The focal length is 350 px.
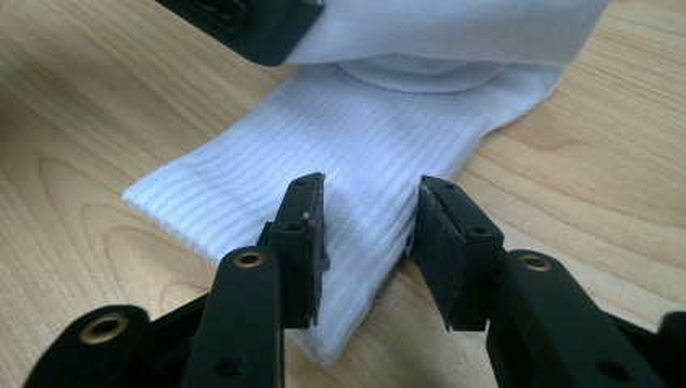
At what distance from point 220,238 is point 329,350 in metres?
0.037

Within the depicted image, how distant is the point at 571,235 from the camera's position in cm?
10.9

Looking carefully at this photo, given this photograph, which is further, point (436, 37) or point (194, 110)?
point (194, 110)

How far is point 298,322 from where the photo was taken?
7.0 cm

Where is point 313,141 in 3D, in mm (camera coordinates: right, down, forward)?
(-9, -17, 112)

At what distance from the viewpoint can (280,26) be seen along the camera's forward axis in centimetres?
9.3

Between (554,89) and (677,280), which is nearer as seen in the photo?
(677,280)

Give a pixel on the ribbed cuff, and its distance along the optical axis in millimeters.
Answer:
(340, 138), 110 millimeters

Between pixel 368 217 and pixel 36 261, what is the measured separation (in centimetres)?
10.6

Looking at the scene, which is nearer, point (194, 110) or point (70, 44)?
point (194, 110)

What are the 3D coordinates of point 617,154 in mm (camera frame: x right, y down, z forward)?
(98, -14, 124)

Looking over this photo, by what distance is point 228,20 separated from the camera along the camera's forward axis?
0.297ft

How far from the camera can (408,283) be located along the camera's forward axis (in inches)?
4.01

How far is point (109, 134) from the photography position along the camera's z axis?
0.443 ft

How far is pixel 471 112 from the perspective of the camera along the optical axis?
114 millimetres

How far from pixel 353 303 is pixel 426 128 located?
5.7cm

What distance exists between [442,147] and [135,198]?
3.35 inches

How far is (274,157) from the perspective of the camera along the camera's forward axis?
0.360ft
